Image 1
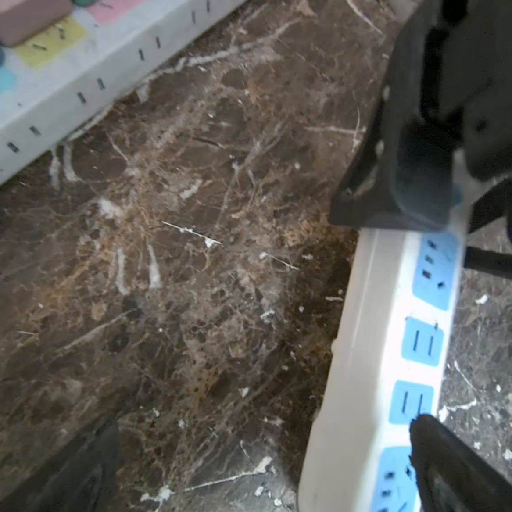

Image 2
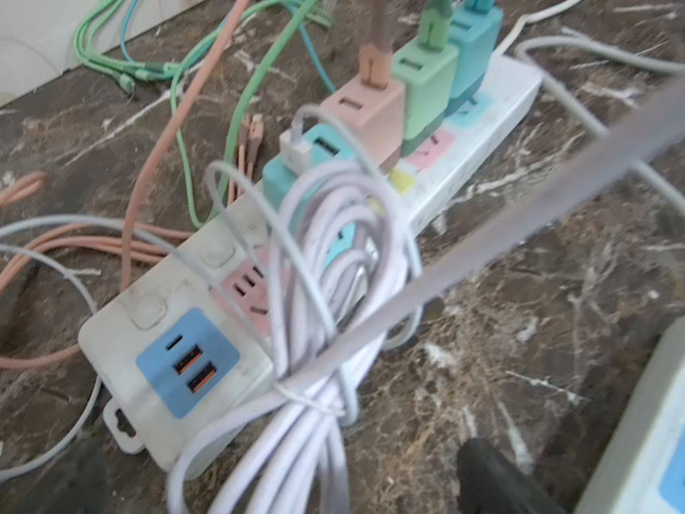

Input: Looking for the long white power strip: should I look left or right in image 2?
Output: Left.
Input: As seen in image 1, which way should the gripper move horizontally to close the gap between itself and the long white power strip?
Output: Right.
